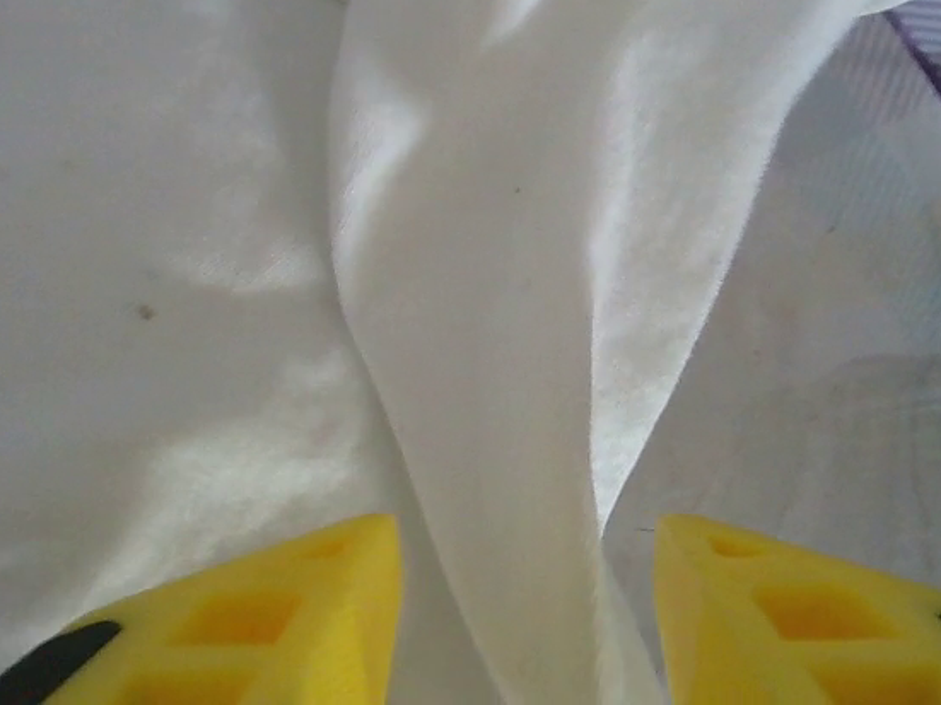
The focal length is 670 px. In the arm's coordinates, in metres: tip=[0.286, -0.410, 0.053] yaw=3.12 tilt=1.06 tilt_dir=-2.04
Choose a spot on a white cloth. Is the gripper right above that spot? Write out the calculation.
White cloth: at (180, 415)
Going straight down, the gripper lands at: (426, 563)
Gap right in the image: about -0.042 m
Gap up in the image: about 0.019 m
Image right, in the arm's axes = (cos(yaw), sin(yaw)) = (cos(3.12), sin(3.12)) = (-1.000, 0.022)
Image up, in the arm's axes = (-sin(yaw), cos(yaw)) = (-0.022, -1.000)
Move = gap right * image right + gap up * image up = -0.042 * (-1.000, 0.022) + 0.019 * (-0.022, -1.000) = (0.042, -0.020) m
Goal = tip + move = (0.286, -0.410) + (0.042, -0.020) = (0.328, -0.430) m
Length of the move = sqrt(0.042^2 + (-0.020)^2) = 0.047 m
Lined up (within 0.02 m)? 0.047 >= 0.02, so no
